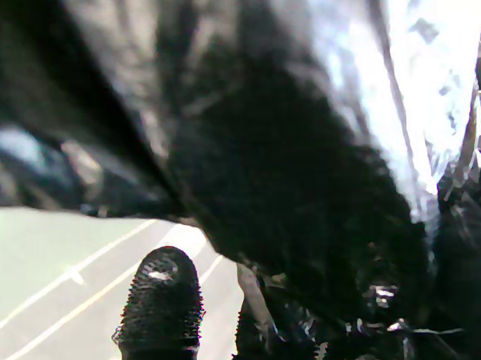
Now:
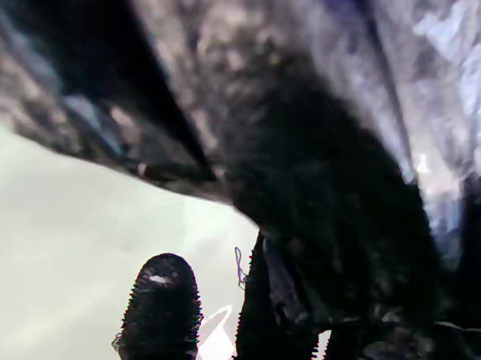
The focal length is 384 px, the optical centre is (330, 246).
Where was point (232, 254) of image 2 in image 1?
hidden
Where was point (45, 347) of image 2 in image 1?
out of view
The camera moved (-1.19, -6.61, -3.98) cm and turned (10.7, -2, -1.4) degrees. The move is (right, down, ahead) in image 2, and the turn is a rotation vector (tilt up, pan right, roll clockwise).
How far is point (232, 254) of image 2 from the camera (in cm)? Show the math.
Match in image 1: hidden, so can't triangulate
Depth by eye ≈ 59.2 cm
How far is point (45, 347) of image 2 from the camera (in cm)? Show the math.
Match in image 1: out of view, so can't triangulate
Depth by eye ≈ 40.3 cm
